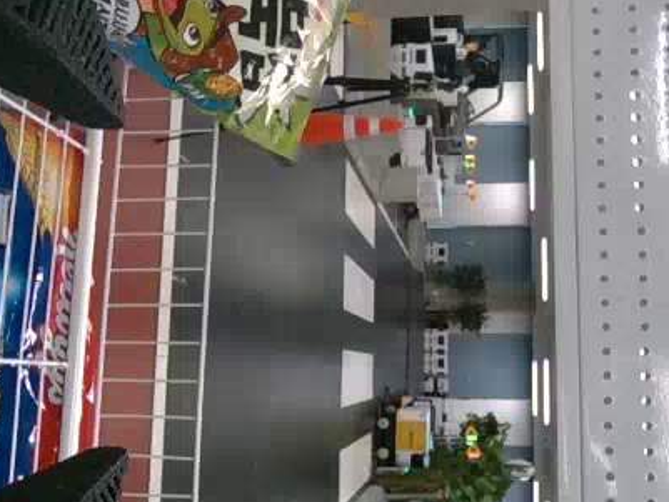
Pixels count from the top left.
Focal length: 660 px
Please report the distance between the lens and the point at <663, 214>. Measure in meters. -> Looks like 0.423m.
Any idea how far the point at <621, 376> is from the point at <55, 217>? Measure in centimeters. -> Approximately 40.9cm.
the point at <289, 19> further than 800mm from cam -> No.
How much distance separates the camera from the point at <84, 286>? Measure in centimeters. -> I'd say 50.2cm.
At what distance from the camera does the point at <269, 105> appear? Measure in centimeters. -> Looks like 49.3cm.
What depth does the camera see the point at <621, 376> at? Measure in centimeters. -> Approximately 40.9cm.
